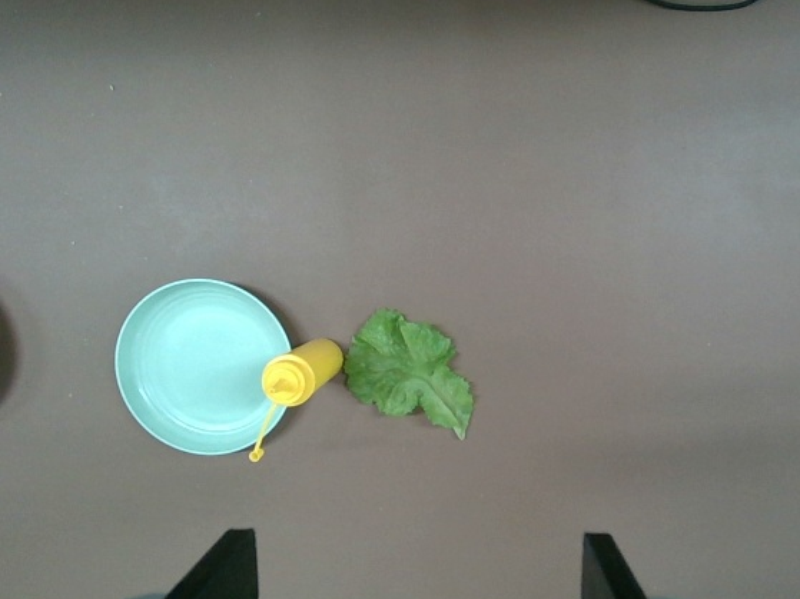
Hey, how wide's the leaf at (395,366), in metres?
roughly 0.142 metres
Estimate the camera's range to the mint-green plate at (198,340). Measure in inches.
roughly 24.6 inches
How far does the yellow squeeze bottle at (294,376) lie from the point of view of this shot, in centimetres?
roughly 48.2 centimetres
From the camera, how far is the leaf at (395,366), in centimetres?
roughly 62.5 centimetres
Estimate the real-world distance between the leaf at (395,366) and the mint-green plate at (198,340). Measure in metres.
roughly 0.226 metres
